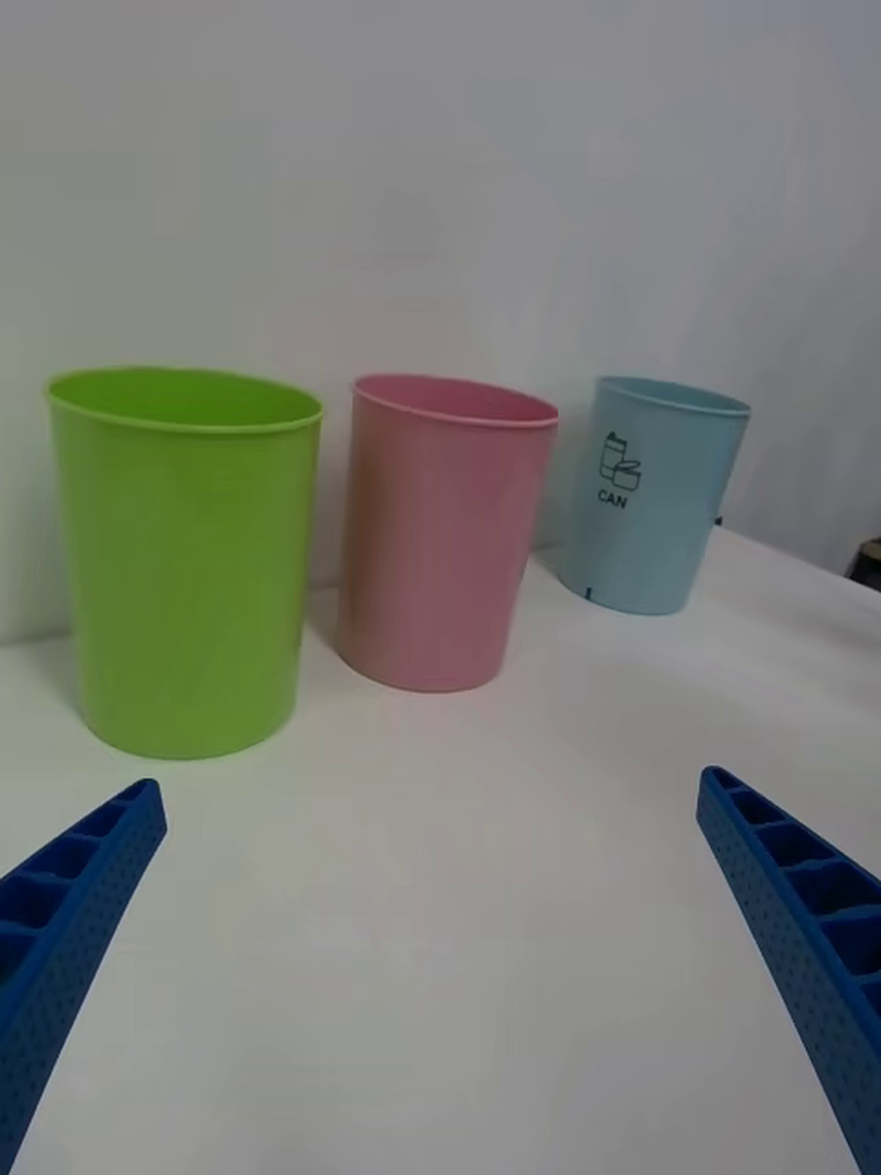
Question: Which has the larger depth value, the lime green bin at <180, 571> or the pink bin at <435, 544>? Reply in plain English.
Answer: The pink bin is further away.

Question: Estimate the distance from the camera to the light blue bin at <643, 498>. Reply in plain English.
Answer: Its depth is about 651mm.

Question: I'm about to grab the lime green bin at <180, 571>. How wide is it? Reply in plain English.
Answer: That'd be about 134mm.

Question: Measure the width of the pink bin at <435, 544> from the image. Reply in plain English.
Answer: Somewhere near 137mm.

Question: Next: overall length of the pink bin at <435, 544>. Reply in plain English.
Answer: 257mm end to end.

